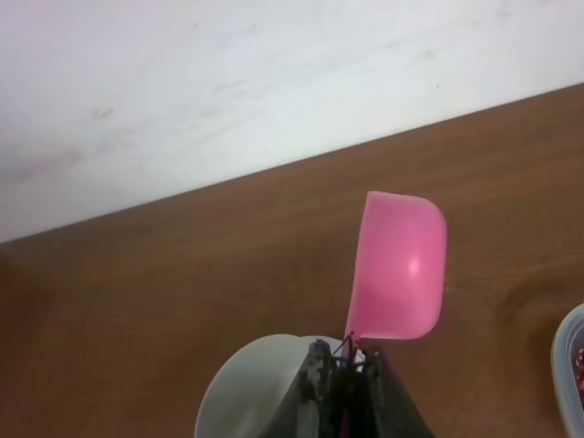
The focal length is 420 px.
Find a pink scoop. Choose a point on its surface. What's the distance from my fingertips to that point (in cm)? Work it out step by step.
Where the fingertips would meet: at (354, 365), depth ≈ 9.5 cm
Pink scoop: at (401, 251), depth ≈ 10.1 cm
Forward = object depth − fingertip depth = 10.1 − 9.5 = 0.6 cm
Right of the fingertips ≈ 1.1 cm
Down from the fingertips ≈ -2.5 cm
Straight-line distance = √(forward² + right² + down²) = √(0.6² + 1.1² + (-2.5)²) = 2.8 cm
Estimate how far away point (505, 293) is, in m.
0.38
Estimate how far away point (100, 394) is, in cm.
50.2
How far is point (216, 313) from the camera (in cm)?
50.8
